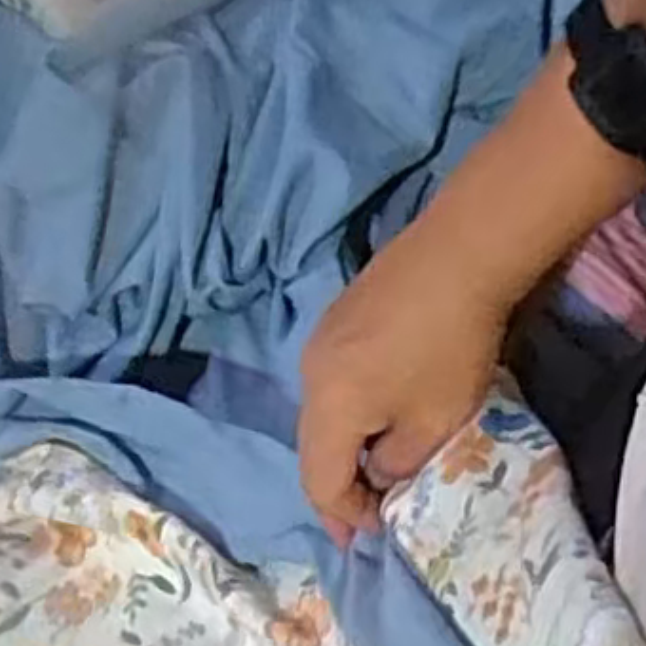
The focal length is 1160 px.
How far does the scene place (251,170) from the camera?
0.758 metres

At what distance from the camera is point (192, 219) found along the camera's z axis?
0.749m

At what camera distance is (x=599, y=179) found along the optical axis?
45.0cm

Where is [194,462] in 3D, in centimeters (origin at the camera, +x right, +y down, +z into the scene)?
(-7.0, 7.3, 64.0)

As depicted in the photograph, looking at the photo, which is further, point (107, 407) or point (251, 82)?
point (251, 82)

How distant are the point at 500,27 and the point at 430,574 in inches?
20.67

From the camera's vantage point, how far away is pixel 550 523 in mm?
401

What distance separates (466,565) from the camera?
42.9cm

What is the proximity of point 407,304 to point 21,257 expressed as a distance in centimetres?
36.9

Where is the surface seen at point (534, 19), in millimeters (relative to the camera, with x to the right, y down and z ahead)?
(160, -228, 869)

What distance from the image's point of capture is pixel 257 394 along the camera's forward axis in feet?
2.495

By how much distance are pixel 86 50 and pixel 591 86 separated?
0.479m

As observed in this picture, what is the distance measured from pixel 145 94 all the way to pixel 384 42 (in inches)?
7.27

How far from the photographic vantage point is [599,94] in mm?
426

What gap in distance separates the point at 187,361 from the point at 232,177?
129 millimetres

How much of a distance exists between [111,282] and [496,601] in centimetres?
42.7

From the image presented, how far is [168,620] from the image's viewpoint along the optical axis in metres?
0.619

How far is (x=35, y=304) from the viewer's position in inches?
30.19

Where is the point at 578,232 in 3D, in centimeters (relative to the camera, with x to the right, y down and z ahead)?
(9.9, -3.6, 46.5)
